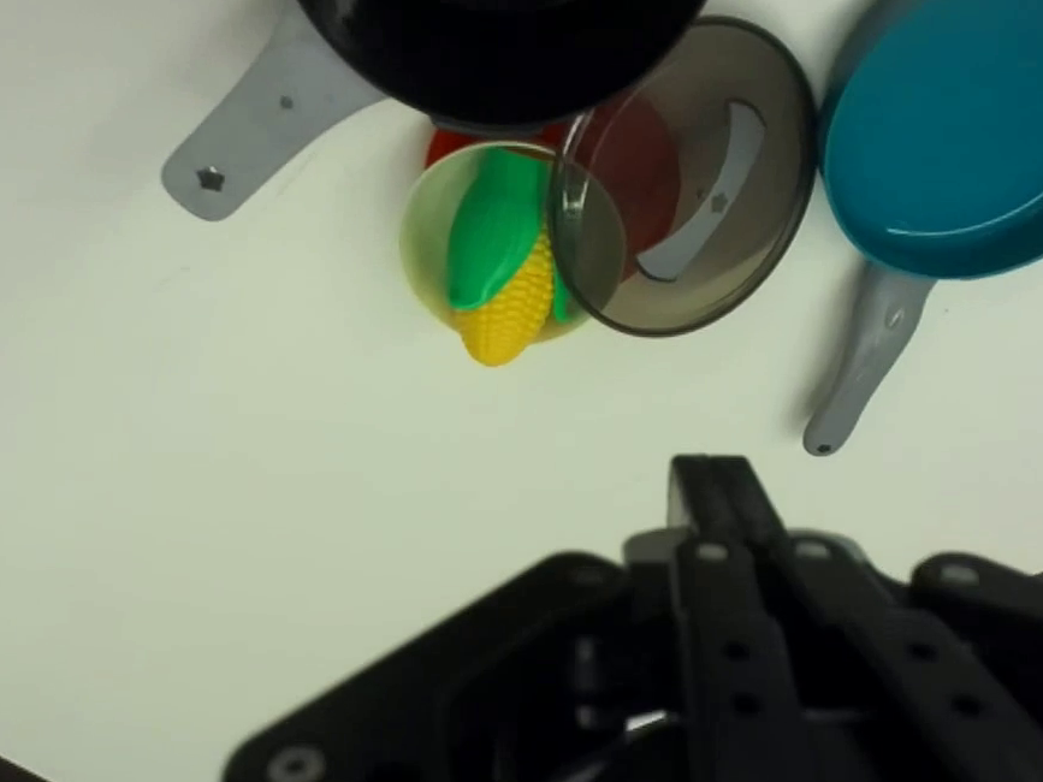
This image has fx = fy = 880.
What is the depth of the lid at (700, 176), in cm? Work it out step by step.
True span ≈ 11.2 cm
Opposite edges: (568, 285), (809, 89)
Apparent span = √((809 − 568)² + (285 − 89)²) = 311 px
Distance from the camera = focal length × true span / apparent span = 880 × 11.2 / 311 = 31.7 cm
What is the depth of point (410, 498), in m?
0.451
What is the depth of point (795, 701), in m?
0.090
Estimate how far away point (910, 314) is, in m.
0.352
